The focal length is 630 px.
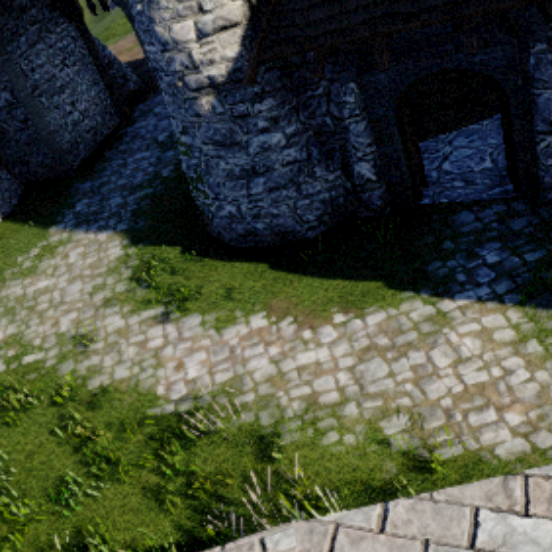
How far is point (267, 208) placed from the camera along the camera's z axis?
13.1 meters

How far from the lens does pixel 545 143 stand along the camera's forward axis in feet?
36.9

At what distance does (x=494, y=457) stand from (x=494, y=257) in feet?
12.7

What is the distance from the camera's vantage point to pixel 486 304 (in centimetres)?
1044

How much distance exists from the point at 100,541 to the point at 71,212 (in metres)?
11.2

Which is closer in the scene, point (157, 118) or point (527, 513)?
point (527, 513)

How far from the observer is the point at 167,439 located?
33.5 feet

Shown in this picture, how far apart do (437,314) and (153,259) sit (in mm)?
6832

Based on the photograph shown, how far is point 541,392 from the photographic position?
29.6 ft

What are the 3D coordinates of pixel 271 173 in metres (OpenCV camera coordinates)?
(-0.16, -2.12, 12.68)

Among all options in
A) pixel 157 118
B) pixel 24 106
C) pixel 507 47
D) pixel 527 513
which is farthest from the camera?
pixel 157 118

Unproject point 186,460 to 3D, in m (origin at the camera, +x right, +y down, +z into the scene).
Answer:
(-1.43, 2.83, 9.79)

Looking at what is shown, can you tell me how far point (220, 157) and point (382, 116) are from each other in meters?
3.27

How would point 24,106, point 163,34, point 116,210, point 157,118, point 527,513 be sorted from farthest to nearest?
point 157,118
point 24,106
point 116,210
point 163,34
point 527,513

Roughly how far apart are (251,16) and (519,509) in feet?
33.8

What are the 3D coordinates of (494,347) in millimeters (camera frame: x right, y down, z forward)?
(3154, 1017, 9774)

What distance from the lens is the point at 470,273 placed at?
435 inches

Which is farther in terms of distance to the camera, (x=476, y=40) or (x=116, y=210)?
(x=116, y=210)

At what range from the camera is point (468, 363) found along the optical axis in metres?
9.70

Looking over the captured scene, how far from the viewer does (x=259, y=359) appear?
11013 mm

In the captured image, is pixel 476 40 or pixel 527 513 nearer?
pixel 527 513

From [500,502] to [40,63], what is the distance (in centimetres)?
1971

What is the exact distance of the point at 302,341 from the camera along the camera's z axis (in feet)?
36.1
